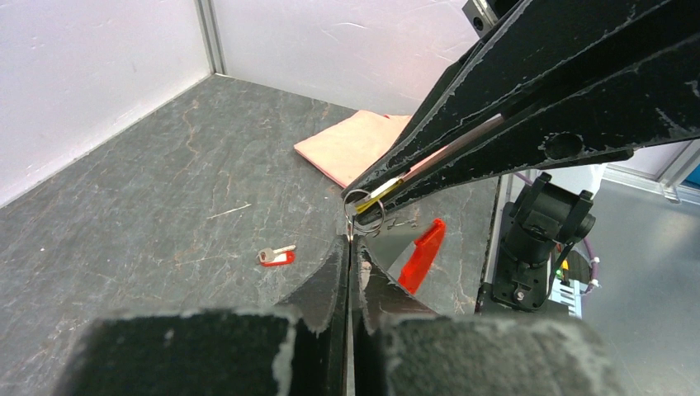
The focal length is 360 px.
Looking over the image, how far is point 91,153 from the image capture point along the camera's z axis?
2.096ft

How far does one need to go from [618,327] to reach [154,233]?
2.139 feet

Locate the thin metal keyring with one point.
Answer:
(366, 214)

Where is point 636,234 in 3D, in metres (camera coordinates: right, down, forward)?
(0.462, 0.059, 0.580)

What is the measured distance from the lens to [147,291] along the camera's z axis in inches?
17.93

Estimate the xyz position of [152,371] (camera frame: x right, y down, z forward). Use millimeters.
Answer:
(-17, 15, 30)

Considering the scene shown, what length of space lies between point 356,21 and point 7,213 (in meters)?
0.671

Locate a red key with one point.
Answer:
(280,259)

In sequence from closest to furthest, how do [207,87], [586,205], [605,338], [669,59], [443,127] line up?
1. [669,59]
2. [443,127]
3. [586,205]
4. [605,338]
5. [207,87]

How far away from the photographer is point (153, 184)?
1.944 ft

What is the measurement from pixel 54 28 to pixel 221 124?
0.945 feet

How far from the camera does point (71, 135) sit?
63.1cm

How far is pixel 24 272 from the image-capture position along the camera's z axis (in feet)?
1.521

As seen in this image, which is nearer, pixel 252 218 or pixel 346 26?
pixel 252 218

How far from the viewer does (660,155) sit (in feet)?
2.150

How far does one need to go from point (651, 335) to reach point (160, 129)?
867 mm

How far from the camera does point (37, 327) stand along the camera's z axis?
416 mm

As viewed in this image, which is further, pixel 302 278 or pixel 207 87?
pixel 207 87

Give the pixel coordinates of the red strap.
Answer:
[421,254]

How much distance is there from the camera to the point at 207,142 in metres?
0.681
